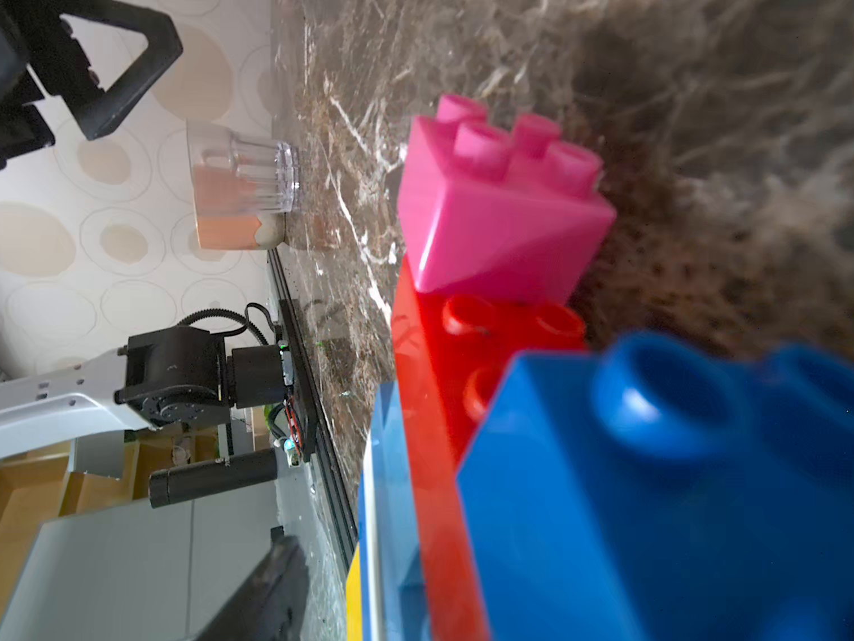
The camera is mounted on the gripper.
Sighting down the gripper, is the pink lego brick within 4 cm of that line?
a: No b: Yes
a
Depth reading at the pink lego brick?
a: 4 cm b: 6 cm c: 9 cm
b
